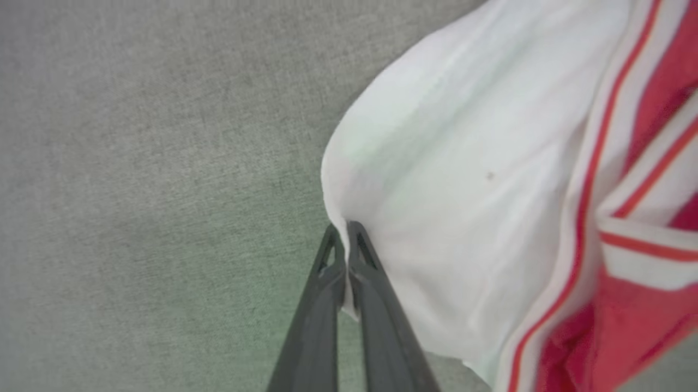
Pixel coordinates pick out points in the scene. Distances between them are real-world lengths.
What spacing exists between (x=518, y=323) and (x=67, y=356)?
214 millimetres

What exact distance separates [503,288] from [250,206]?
0.096 m

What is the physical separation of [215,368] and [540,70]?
0.172 meters

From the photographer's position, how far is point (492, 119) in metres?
0.087

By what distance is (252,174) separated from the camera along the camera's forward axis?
104mm

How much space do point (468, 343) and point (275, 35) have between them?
0.445 ft

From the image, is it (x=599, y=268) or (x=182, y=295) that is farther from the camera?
(x=182, y=295)

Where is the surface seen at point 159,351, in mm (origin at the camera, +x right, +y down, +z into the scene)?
(-88, 76, 118)

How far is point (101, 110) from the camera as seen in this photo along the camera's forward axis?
4.65 inches

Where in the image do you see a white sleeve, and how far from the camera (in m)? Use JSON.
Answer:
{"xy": [463, 191], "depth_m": 0.090}

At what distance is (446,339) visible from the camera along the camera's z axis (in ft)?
0.311

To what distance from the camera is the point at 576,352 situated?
0.085 m

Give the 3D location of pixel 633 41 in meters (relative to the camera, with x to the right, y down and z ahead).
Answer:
(0.090, -0.046, 0.078)

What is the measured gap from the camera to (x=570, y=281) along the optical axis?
0.085 metres

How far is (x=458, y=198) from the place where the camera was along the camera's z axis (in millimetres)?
90

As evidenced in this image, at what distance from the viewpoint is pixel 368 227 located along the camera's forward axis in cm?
9.4
